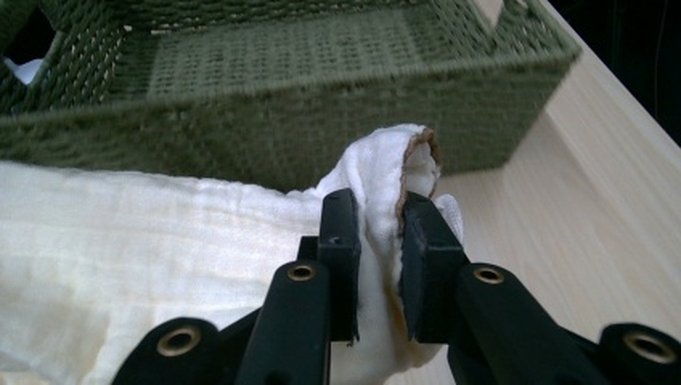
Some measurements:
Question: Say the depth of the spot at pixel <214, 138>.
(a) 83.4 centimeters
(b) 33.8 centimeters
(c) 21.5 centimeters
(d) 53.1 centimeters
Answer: c

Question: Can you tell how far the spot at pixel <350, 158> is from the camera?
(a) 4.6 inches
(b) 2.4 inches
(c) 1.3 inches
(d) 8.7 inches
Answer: a

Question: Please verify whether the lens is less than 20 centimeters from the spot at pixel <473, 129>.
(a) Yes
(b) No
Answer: b

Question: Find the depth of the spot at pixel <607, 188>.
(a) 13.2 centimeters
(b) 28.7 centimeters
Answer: b

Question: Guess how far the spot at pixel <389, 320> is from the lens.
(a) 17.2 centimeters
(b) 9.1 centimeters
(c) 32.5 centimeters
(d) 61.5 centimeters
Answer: b

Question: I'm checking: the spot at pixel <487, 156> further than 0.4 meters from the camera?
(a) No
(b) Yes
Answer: a

